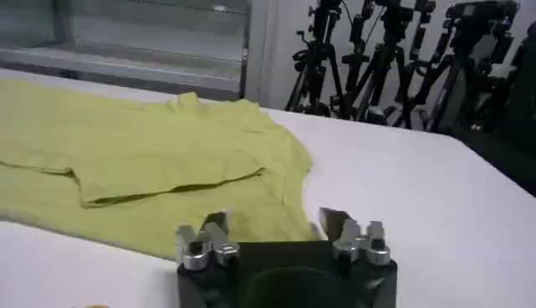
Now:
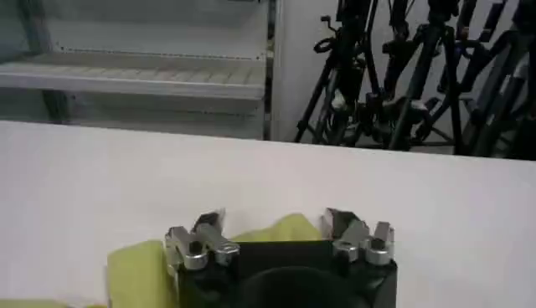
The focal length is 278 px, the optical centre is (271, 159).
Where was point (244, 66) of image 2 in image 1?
[231, 66]
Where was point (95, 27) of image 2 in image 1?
[112, 24]
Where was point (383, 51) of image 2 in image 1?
[343, 61]
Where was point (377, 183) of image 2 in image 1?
[278, 124]
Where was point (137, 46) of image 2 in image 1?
[145, 43]
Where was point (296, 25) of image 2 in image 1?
[281, 37]
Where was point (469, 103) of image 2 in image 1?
[422, 114]
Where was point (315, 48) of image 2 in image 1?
[293, 57]
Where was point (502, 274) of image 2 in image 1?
[317, 157]
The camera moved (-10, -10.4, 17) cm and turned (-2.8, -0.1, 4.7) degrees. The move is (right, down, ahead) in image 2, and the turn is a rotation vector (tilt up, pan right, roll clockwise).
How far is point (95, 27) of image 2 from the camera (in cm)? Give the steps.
In image 1: (112, 24)
Lens distortion: small
With the camera's turn undone = (112, 24) rotated by (2.8, 0.1, -4.7) degrees = (97, 21)
Disparity in y = 21 − 27 = -6 px, too small to triangulate
Depth ≈ 107.3 cm
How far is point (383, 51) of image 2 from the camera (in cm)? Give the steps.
In image 1: (343, 61)
Lens distortion: small
With the camera's turn undone = (343, 61) rotated by (2.8, 0.1, -4.7) degrees = (336, 40)
Disparity in x = 336 − 383 = -47 px
Pixels from centre = 336 − 271 = 65 px
Depth = (focal length × move right − pixels from centre × move ahead) / disparity = (278 × (-10) − 65 × 17) / (-47) = (-2780 − 1105) / (-47) = -3885 / (-47) = 82.7 cm
